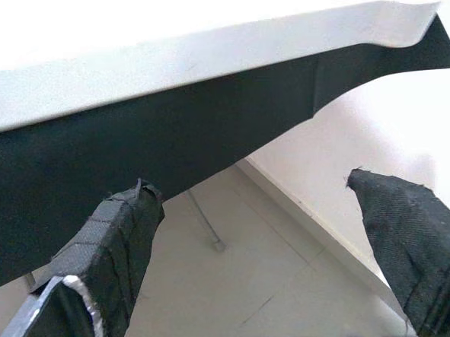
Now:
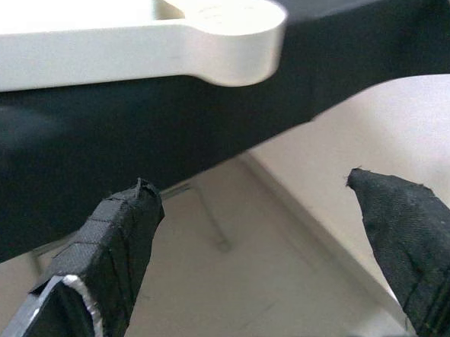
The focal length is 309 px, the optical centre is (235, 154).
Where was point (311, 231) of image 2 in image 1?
[304, 227]
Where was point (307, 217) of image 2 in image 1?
[300, 214]
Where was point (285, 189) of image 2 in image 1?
[276, 188]
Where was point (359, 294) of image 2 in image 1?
[351, 285]
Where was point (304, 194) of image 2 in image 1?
[296, 191]
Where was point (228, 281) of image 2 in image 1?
[226, 280]
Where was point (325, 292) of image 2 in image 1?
[320, 284]
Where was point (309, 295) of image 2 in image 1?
[305, 288]
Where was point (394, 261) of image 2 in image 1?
on the gripper
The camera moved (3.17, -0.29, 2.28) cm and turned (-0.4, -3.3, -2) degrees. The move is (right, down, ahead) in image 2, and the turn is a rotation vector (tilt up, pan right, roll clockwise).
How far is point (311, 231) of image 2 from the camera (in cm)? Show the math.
In image 1: (304, 227)
Lens distortion: small
Corrected for the turn = (304, 227) rotated by (0.4, 3.3, 2) degrees = (320, 228)
Shift in x = 320 - 311 = 9 px, too small to triangulate
Estimated depth: about 91.3 cm
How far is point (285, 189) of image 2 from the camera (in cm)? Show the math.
In image 1: (276, 188)
Lens distortion: small
Corrected for the turn = (276, 188) rotated by (0.4, 3.3, 2) degrees = (293, 188)
Shift in x = 293 - 285 = 8 px, too small to triangulate
Estimated depth: about 96.4 cm
